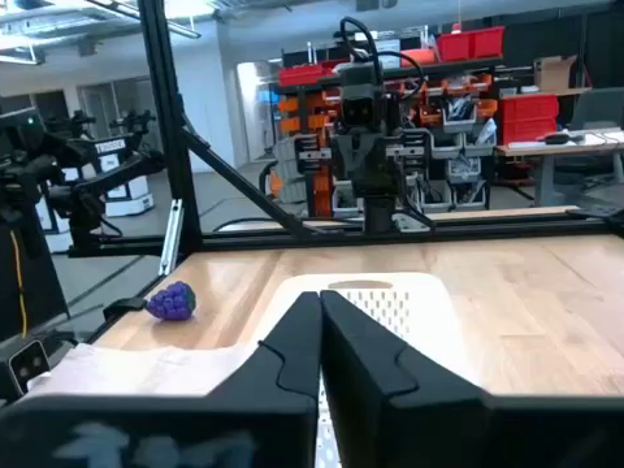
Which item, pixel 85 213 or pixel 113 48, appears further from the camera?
pixel 113 48

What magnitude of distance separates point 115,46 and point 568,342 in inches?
229.44

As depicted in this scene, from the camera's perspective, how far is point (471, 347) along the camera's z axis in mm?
465

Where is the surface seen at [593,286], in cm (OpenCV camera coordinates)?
(36.9, 7.0, 57.9)

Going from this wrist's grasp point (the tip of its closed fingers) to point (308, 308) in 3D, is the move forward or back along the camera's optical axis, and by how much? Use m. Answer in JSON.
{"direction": "back", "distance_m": 0.018}

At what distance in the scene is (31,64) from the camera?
487.6 centimetres

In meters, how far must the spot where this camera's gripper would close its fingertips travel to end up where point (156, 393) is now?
0.380

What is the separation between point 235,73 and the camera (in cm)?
534.3

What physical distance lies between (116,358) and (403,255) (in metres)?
0.500

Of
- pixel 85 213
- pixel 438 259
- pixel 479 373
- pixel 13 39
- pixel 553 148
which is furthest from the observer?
pixel 13 39

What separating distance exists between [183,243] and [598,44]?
524.8 cm

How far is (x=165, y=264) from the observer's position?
2.619 ft

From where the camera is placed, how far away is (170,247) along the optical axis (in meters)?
0.818

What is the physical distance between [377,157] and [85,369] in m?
0.472

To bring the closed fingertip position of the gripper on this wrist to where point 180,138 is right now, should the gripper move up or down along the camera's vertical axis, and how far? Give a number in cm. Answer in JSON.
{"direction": "up", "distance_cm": 21.2}

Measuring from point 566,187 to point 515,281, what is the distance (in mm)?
3415

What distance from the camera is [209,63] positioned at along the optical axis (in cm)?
527.4

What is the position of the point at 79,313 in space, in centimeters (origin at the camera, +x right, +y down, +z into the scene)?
(-177.7, 61.3, 303.2)

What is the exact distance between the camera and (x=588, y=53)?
14.993ft

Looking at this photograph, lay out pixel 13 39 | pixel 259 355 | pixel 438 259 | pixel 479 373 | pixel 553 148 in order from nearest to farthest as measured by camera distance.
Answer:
pixel 259 355, pixel 479 373, pixel 438 259, pixel 553 148, pixel 13 39

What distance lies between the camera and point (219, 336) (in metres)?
0.532

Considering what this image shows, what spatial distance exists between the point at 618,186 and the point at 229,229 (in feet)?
12.374

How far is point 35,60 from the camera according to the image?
4.827 meters

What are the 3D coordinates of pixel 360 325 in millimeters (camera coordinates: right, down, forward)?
(9, 18, 82)

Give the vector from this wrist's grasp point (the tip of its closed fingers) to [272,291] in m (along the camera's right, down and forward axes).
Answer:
(-0.065, 0.072, 0.546)

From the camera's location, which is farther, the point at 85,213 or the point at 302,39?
the point at 302,39

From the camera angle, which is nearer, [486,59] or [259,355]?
[259,355]
